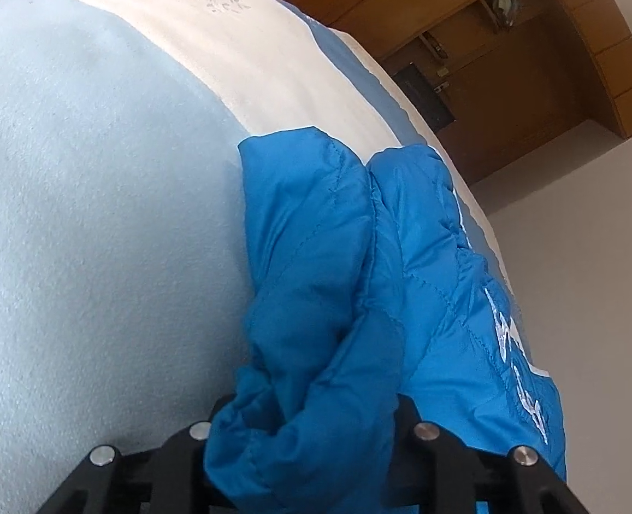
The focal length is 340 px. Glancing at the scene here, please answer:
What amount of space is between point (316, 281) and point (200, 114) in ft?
0.37

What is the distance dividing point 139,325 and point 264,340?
3.7cm

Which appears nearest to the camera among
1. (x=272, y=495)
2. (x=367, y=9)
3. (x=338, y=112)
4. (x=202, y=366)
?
(x=272, y=495)

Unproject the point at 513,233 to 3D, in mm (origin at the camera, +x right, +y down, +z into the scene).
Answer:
(1285, -178, 1932)

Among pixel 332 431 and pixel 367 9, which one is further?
pixel 367 9

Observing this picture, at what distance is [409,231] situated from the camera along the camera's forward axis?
16.1 centimetres

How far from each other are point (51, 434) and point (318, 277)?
0.09 meters

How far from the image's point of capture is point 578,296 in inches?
49.29

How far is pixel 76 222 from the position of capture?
0.09m

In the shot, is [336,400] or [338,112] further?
[338,112]

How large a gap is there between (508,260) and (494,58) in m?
1.61

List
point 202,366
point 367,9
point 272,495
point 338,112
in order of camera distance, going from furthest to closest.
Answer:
1. point 367,9
2. point 338,112
3. point 202,366
4. point 272,495

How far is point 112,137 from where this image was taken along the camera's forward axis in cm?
10.8

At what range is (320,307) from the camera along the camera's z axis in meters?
0.10

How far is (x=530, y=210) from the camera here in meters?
1.94

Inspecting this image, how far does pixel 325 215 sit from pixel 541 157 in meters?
2.91

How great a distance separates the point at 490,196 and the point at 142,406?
279.2 centimetres

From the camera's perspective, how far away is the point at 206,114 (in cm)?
15.9

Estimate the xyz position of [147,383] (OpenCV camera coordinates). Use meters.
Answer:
(-0.046, 0.034, 0.079)

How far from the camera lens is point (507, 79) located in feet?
6.90

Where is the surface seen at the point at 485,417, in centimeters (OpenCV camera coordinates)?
(8.9, 8.1, 14.4)

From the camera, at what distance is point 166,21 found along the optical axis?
6.83 inches
